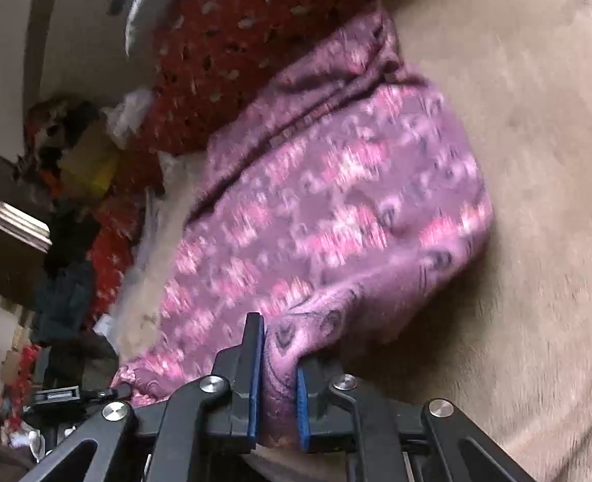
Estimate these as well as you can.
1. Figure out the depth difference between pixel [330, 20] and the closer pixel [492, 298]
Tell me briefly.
The gap is 0.324 meters.
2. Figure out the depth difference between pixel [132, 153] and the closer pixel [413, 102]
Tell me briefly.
The gap is 0.727 meters.
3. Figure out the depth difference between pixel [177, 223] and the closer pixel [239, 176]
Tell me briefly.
The gap is 0.196 meters.
